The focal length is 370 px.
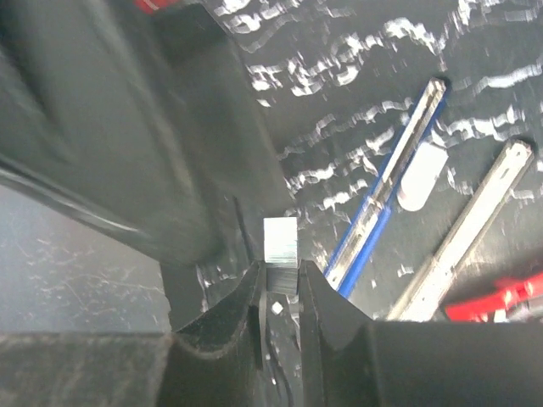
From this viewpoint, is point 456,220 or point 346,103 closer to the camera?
point 456,220

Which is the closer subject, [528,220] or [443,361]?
[443,361]

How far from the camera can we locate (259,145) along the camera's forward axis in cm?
17.1

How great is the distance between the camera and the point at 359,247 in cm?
36.7

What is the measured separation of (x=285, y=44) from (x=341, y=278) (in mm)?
288

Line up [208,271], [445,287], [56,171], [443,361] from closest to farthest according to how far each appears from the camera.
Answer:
[443,361] < [56,171] < [445,287] < [208,271]

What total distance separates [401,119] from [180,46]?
11.78 inches

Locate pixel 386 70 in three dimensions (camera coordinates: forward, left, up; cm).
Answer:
(40.2, -12.8, 14.7)

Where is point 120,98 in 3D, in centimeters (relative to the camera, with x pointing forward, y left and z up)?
(6.6, 2.6, 1.8)

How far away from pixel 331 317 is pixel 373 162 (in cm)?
33.3

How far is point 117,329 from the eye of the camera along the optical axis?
48.5cm

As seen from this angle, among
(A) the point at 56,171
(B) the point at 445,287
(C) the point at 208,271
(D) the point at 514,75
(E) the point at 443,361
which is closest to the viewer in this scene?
(E) the point at 443,361

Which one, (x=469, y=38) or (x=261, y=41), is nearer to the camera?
(x=469, y=38)

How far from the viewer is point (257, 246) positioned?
1.438 ft

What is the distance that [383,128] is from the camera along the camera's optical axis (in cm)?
39.6

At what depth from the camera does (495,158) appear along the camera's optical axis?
352 mm

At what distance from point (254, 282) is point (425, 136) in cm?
31.6

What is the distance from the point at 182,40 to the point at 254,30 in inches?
14.01

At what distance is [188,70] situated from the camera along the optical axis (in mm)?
166

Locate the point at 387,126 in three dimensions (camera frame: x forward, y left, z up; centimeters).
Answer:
(39.5, -12.6, 8.3)

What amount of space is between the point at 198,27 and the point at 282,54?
0.325m

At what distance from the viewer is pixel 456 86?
0.374m

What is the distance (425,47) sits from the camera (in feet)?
1.281
